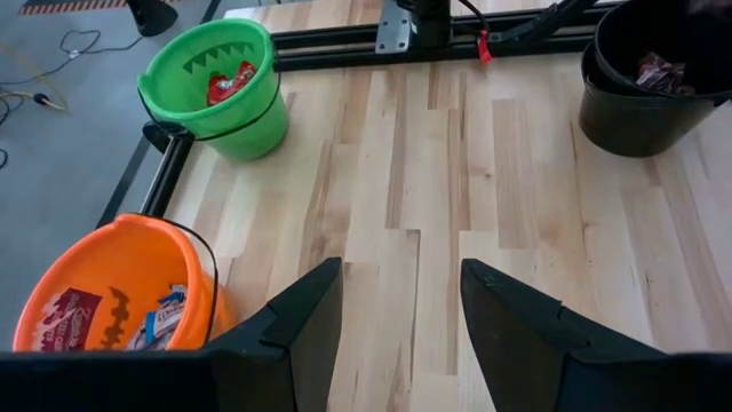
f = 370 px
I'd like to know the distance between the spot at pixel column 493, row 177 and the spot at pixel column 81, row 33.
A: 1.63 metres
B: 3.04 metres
B
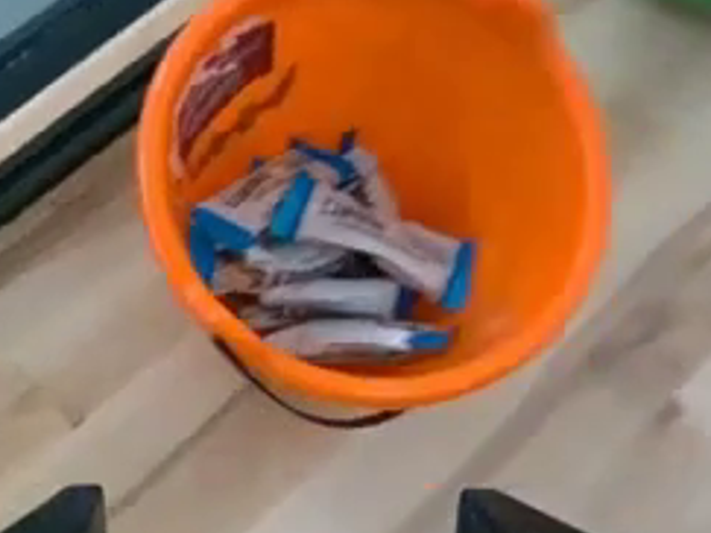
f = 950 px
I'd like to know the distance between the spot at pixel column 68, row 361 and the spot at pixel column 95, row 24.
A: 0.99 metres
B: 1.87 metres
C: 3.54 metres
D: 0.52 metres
D
